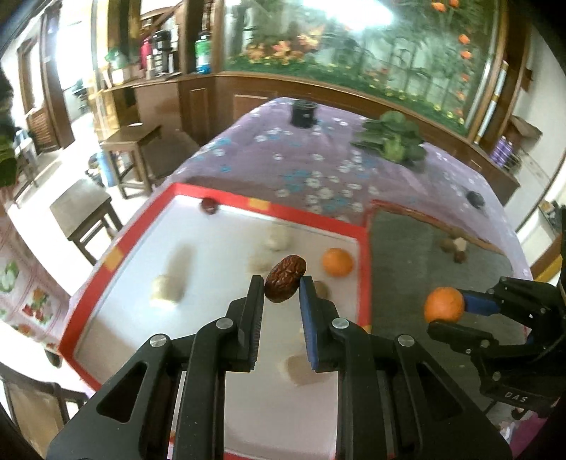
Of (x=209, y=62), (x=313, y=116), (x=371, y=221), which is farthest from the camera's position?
(x=209, y=62)

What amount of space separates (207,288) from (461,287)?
34.5 centimetres

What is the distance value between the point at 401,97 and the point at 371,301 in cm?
138.5

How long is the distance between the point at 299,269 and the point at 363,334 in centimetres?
6.1

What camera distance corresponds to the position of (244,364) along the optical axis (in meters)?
0.07

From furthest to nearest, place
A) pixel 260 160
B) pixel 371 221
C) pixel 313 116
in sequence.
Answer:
pixel 313 116, pixel 260 160, pixel 371 221

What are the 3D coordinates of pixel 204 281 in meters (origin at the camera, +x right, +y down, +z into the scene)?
(-0.076, 0.051, 0.205)

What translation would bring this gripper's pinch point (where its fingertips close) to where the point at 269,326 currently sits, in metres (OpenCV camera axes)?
(-0.009, 0.051, 0.053)

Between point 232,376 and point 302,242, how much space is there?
0.542ft

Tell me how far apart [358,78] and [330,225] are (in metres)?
1.27

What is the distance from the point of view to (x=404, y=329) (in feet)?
0.63

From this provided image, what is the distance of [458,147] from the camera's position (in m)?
1.06

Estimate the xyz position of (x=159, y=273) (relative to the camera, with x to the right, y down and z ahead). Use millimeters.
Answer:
(-128, 44, 203)

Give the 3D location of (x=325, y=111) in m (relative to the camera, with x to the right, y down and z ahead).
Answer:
(0.141, -0.377, 0.605)

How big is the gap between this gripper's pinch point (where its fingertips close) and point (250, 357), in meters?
0.07

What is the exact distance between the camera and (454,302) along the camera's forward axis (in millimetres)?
114

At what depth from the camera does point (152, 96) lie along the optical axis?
108.0cm

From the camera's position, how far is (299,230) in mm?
268

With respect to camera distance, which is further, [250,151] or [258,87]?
[258,87]

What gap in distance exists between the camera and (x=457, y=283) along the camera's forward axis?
23.9 cm

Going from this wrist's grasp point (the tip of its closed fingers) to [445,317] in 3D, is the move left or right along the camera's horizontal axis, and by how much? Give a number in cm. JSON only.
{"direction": "right", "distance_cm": 12.0}

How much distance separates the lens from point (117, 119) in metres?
1.31

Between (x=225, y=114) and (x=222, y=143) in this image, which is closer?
(x=222, y=143)

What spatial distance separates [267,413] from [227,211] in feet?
0.77

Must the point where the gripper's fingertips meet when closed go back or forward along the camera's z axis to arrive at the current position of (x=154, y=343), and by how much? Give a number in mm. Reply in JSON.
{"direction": "back", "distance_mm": 68}

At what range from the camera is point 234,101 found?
1.23m
